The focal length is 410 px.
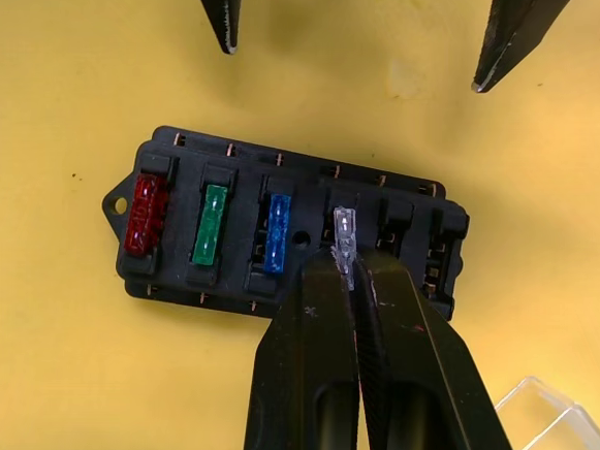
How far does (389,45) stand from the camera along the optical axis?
13.9 centimetres

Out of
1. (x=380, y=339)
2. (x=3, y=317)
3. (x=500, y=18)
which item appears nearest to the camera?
(x=380, y=339)

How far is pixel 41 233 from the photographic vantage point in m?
0.12

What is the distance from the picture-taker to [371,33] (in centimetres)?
13.8

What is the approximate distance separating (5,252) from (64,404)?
0.05 m

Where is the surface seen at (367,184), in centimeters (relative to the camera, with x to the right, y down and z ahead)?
(1.9, -1.1, 11.2)

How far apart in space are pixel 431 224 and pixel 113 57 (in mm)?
111

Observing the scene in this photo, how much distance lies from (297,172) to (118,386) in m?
0.09

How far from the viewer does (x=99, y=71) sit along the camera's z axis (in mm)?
125

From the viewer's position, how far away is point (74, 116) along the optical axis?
12.5 centimetres

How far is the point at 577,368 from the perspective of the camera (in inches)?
5.78

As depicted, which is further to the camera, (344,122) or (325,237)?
(344,122)

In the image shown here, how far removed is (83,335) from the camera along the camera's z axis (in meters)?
0.13

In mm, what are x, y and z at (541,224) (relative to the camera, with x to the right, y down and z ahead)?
(90, 0, 145)

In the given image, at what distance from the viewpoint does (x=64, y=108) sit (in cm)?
12.5

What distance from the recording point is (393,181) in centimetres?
12.3

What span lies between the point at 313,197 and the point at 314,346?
2.13 inches

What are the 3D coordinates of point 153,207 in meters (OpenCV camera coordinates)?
(-0.039, -0.004, 0.107)

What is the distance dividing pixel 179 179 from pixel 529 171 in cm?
12.3

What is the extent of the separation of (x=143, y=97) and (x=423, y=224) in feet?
0.31

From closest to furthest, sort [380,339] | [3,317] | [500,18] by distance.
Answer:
[380,339] < [500,18] < [3,317]

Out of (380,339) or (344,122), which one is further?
(344,122)
